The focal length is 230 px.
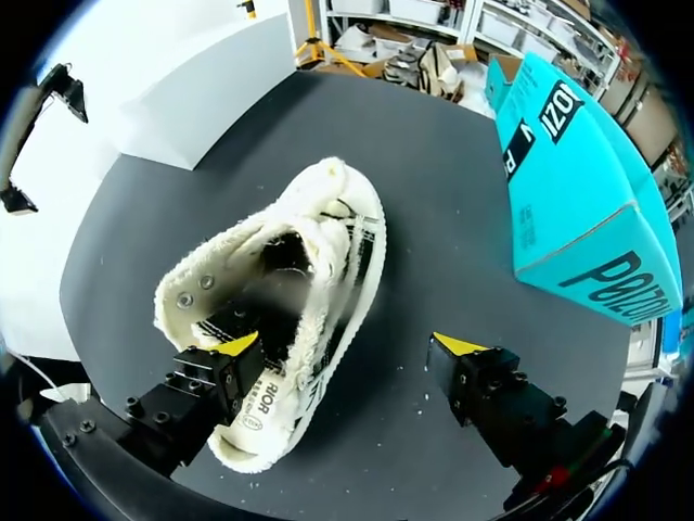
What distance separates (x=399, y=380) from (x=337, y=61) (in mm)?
2349

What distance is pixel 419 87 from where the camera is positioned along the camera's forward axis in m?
1.150

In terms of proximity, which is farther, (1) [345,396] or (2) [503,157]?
(2) [503,157]

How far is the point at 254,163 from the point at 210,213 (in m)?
0.080

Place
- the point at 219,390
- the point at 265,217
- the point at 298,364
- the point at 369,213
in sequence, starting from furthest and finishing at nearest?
1. the point at 369,213
2. the point at 265,217
3. the point at 298,364
4. the point at 219,390

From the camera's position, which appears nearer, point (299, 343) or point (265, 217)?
point (299, 343)

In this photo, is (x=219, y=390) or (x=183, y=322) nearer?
(x=219, y=390)

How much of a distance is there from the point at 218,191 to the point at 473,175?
0.305 metres

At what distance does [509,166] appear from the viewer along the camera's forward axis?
8.88 inches

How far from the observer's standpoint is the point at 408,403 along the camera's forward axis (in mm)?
158

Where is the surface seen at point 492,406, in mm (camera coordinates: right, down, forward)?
(43, 44, 48)

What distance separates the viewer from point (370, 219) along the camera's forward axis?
0.160 metres

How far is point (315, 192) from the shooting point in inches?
5.10

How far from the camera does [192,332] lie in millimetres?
106

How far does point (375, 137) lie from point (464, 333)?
240mm

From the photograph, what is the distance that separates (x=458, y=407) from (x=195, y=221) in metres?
0.284

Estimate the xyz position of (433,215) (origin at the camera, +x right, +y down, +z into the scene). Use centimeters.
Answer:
(8.5, -4.3, 21.5)

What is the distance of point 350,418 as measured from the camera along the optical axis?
0.155 meters

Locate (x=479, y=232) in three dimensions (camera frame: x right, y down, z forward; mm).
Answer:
(136, -26, 208)

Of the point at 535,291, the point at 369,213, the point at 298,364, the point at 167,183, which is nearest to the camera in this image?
the point at 298,364

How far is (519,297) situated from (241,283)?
0.250 meters

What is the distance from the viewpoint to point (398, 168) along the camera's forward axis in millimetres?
236

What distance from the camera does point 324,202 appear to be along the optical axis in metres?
0.132
